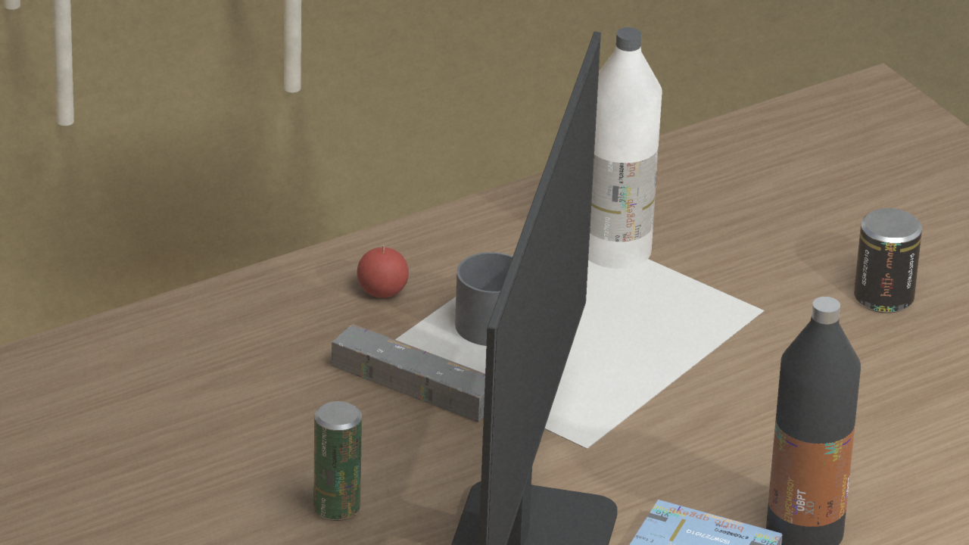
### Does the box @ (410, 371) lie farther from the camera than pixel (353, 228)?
no

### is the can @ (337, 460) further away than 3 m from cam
yes

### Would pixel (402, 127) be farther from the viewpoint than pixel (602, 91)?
yes

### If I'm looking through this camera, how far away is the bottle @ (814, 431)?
The depth at the bottle @ (814, 431) is 4.48 m.

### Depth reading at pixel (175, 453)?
Pixel (175, 453) sits 4.69 m from the camera.

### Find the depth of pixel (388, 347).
From the lens, pixel (388, 347) is about 4.82 m away.

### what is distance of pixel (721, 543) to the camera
Pixel (721, 543) is at a depth of 4.55 m.

